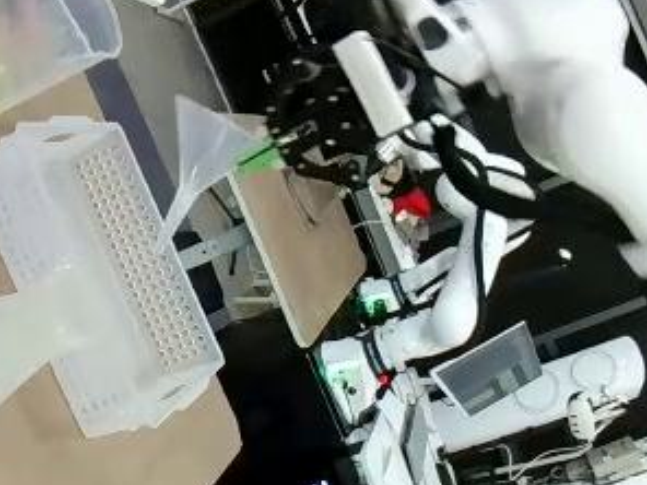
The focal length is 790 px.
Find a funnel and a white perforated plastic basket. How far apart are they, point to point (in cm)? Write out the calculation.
Funnel: at (215, 143), depth ~ 66.8 cm
White perforated plastic basket: at (64, 197), depth ~ 68.9 cm
Difference across the image ~ 14.1 cm
Depth difference = 68.9 - 66.8 = 2.1 cm
Straight-line distance = sqrt(difference across the image**2 + depth difference**2) = sqrt(14.1**2 + 2.1**2) = 14.3 cm
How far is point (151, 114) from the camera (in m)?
3.674
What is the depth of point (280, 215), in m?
2.030
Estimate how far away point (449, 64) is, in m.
0.572
